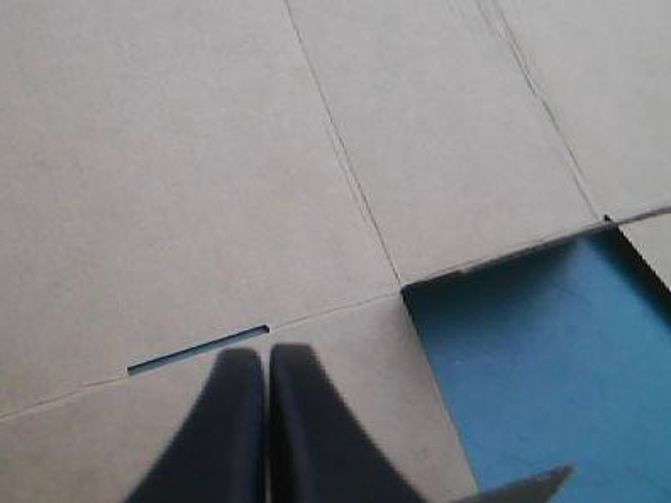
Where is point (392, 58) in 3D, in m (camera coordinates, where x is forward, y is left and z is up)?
(0.397, -0.027, 0.092)

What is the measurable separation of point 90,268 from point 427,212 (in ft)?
0.486

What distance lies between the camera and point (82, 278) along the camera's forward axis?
1.109 ft

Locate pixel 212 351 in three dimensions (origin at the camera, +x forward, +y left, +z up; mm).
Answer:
(340, 50, -41)

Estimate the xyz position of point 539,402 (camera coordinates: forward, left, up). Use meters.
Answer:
(0.362, -0.083, -0.061)

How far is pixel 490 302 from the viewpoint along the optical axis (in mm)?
370

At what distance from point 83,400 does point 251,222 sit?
10.0 cm

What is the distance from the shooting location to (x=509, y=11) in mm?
417

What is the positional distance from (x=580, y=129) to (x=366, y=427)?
175 millimetres

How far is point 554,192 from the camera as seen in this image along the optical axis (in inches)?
15.43

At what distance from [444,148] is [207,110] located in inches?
4.32

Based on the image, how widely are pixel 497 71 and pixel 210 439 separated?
345mm

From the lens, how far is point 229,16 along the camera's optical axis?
387mm

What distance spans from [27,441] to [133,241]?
88 millimetres

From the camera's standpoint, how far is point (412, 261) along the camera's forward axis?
368 mm

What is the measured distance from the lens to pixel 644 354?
377mm

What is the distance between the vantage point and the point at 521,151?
1.296 ft

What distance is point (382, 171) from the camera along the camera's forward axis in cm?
37.8
